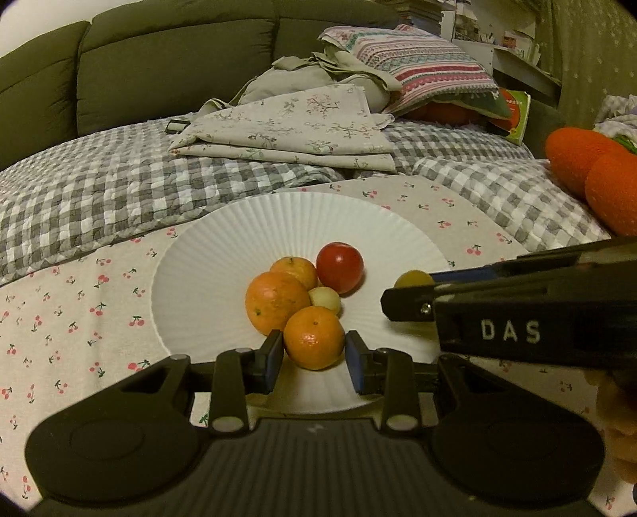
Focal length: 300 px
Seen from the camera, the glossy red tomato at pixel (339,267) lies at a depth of 0.21 m.
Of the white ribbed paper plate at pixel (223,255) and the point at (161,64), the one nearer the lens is the white ribbed paper plate at pixel (223,255).
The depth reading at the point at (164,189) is 0.30 m.
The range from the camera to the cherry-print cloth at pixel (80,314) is 0.20 m.
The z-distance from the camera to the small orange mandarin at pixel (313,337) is 0.14 m.
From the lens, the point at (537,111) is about 0.53 m away.
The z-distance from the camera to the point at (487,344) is 0.09 m.
